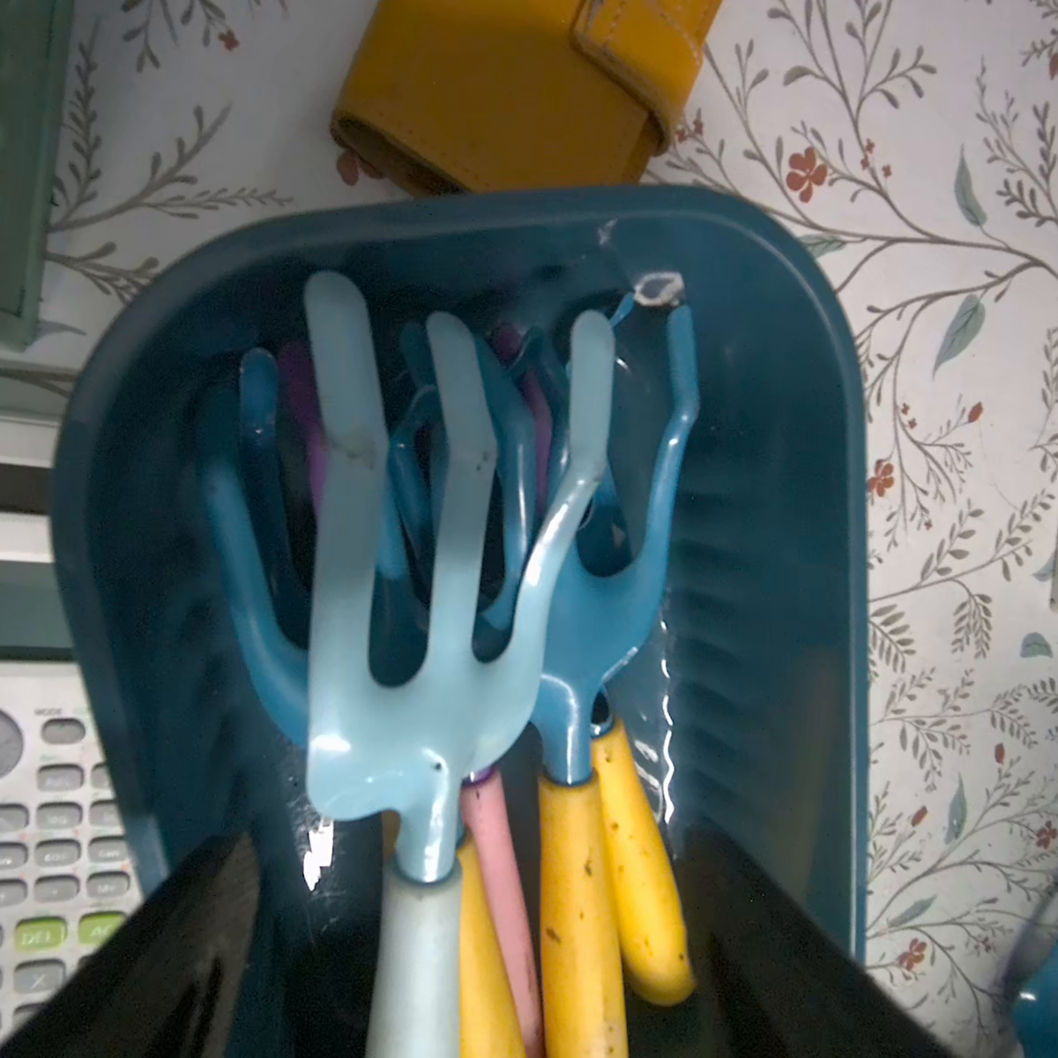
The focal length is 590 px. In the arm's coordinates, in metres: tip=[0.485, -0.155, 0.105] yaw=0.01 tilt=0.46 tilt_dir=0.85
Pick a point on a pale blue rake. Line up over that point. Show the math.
Pale blue rake: pixel (457, 592)
Going straight down, the gripper lands at: (415, 773)
Offset right in the picture ≈ 0.009 m
Offset up in the picture ≈ 0.034 m
Picture right, in the arm's axes = (cos(yaw), sin(yaw)) = (cos(0.01), sin(0.01)) = (1.000, 0.010)
Picture up, in the arm's axes = (-sin(yaw), cos(yaw)) = (-0.010, 1.000)
Move = offset right · picture right + offset up · picture up = 0.009 · (1.000, 0.010) + 0.034 · (-0.010, 1.000) = (0.009, 0.034) m
New position = tip + move = (0.485, -0.155) + (0.009, 0.034) = (0.494, -0.121) m
Length of the move = √(0.009² + 0.034²) = 0.035 m
Lined up before the move (within 0.02 m)? 0.035 ≥ 0.02, so no
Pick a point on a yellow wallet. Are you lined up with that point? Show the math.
Yellow wallet: pixel (493, 93)
Going straight down, the gripper lands at: (415, 773)
Offset right in the picture ≈ 0.030 m
Offset up in the picture ≈ 0.142 m
Picture right, in the arm's axes = (cos(yaw), sin(yaw)) = (cos(0.01), sin(0.01)) = (1.000, 0.010)
Picture up, in the arm's axes = (-sin(yaw), cos(yaw)) = (-0.010, 1.000)
Move = offset right · picture right + offset up · picture up = 0.030 · (1.000, 0.010) + 0.142 · (-0.010, 1.000) = (0.029, 0.142) m
New position = tip + move = (0.485, -0.155) + (0.029, 0.142) = (0.514, -0.013) m
Length of the move = √(0.029² + 0.142²) = 0.145 m
Lined up (within 0.02 m)? 0.145 ≥ 0.02, so no
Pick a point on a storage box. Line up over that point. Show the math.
Storage box: pixel (802, 458)
Going straight down, the gripper lands at: (415, 773)
Offset right in the picture ≈ 0.101 m
Offset up in the picture ≈ 0.059 m
Picture right, in the arm's axes = (cos(yaw), sin(yaw)) = (cos(0.01), sin(0.01)) = (1.000, 0.010)
Picture up, in the arm's axes = (-sin(yaw), cos(yaw)) = (-0.010, 1.000)
Move = offset right · picture right + offset up · picture up = 0.101 · (1.000, 0.010) + 0.059 · (-0.010, 1.000) = (0.100, 0.060) m
New position = tip + move = (0.485, -0.155) + (0.100, 0.060) = (0.585, -0.095) m
Length of the move = √(0.100² + 0.060²) = 0.117 m
Lined up before the move (within 0.02 m)? 0.117 ≥ 0.02, so no
